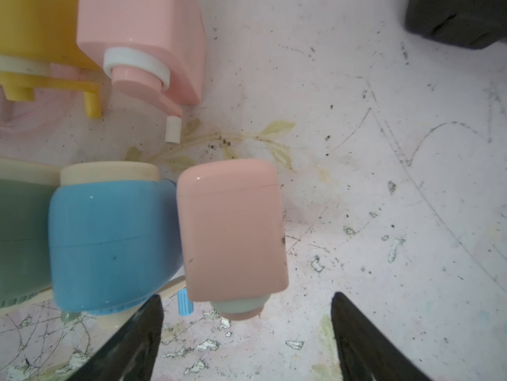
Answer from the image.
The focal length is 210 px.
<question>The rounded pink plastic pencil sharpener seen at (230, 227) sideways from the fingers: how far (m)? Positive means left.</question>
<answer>0.008</answer>
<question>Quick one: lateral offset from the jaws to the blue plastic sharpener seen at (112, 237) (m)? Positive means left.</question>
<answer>0.063</answer>
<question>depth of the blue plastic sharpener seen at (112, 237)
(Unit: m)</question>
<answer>0.099</answer>
